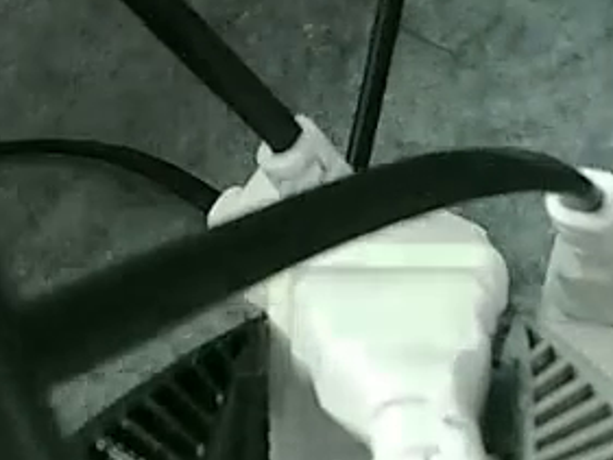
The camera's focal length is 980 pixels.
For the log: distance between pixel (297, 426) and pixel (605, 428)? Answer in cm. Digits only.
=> 3.6
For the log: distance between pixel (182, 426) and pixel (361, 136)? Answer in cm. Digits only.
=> 9.6
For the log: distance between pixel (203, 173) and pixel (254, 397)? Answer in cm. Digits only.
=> 10.0
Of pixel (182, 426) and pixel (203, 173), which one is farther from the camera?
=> pixel (203, 173)
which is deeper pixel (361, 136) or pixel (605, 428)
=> pixel (361, 136)
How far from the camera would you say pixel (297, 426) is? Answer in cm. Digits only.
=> 11.8
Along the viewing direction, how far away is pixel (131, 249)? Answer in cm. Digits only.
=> 21.0
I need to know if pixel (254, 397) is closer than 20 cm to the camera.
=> Yes.
